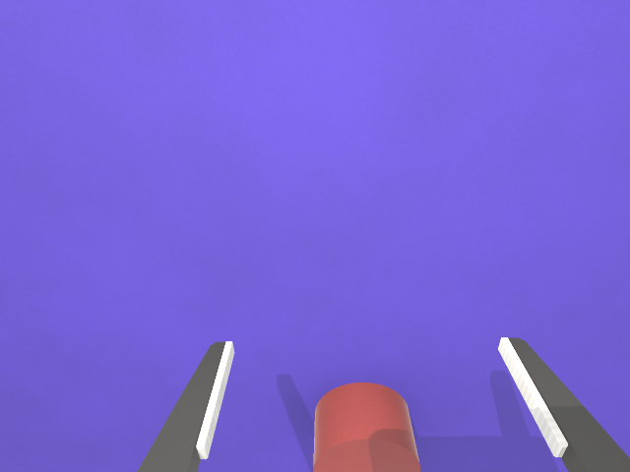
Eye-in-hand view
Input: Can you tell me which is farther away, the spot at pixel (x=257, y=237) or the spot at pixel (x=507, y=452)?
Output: spot at pixel (x=507, y=452)
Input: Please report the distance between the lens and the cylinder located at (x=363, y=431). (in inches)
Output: 5.1
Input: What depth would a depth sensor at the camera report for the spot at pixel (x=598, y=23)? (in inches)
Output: 3.4
